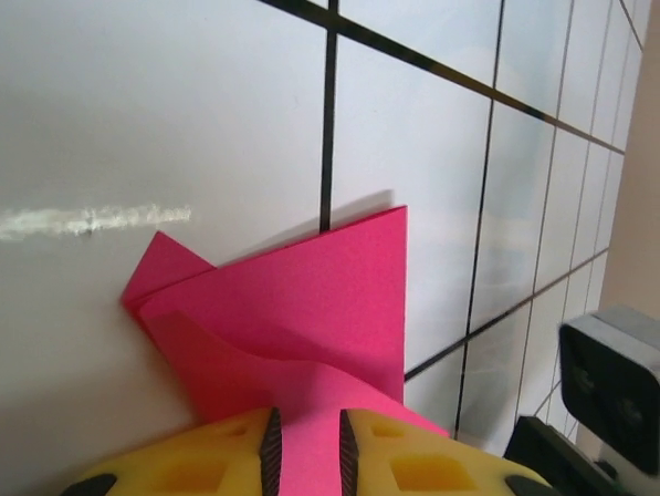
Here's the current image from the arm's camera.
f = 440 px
how far away is the paper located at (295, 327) from the camera in this shot
Report lengths in mm. Roughly is fine. Answer in a sentence. Answer: From the viewpoint of this photo, the paper is 100 mm away.
What two moves in the plane normal to the approach direction would put the TCP in line with the paper? Report lengths in mm. Roughly is fine. Answer in a sentence. Answer: Lining the jaws up with the paper requires a translation of 3 mm to the left and 16 mm up.
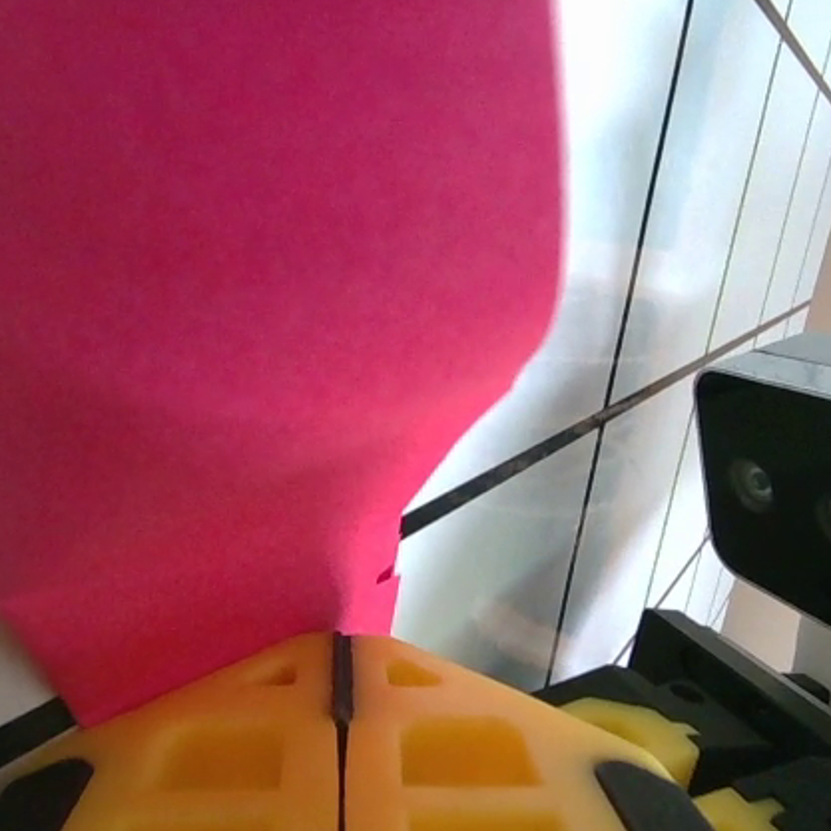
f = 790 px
how far away is the pink paper sheet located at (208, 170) from the camera in this shot
Report lengths in mm. Roughly is fine. Answer in a sentence. Answer: From the viewpoint of this photo, the pink paper sheet is 59 mm away.
What two moves in the plane normal to the approach direction would put the TCP in line with the pink paper sheet? Report lengths in mm. Roughly is fine. Answer in a sentence. Answer: Lining the jaws up with the pink paper sheet requires a translation of 11 mm to the left and 60 mm up.
